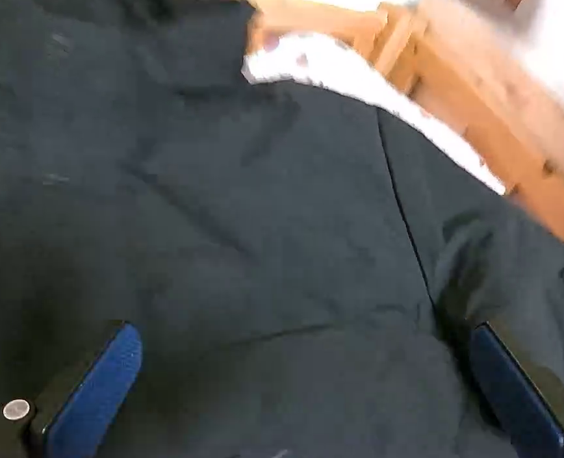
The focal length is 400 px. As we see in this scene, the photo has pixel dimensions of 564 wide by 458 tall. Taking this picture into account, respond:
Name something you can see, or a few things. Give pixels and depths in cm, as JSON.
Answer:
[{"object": "large dark navy jacket", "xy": [197, 214], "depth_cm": 21.4}]

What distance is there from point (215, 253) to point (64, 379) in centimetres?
12.9

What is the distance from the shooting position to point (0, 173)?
0.585 ft

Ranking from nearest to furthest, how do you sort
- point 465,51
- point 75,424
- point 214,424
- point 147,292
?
point 75,424, point 214,424, point 147,292, point 465,51

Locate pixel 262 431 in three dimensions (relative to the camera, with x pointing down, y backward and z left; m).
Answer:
(0.089, -0.162, 0.009)

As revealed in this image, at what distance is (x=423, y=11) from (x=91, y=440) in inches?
28.51

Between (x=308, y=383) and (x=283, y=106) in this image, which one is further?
(x=283, y=106)

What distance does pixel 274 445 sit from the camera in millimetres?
161

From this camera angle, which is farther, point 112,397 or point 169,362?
point 169,362

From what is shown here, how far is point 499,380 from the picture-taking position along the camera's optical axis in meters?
0.088

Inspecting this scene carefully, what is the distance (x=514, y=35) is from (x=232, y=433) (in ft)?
3.425

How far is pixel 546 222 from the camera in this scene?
45.0 centimetres

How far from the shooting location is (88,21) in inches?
8.54

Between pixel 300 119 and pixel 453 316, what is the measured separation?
0.170 meters

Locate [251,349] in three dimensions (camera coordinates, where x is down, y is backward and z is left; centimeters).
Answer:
(5.7, -18.4, 1.5)

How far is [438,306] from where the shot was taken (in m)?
0.248

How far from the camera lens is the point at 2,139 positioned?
18.9cm

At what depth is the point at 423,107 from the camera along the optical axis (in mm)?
609
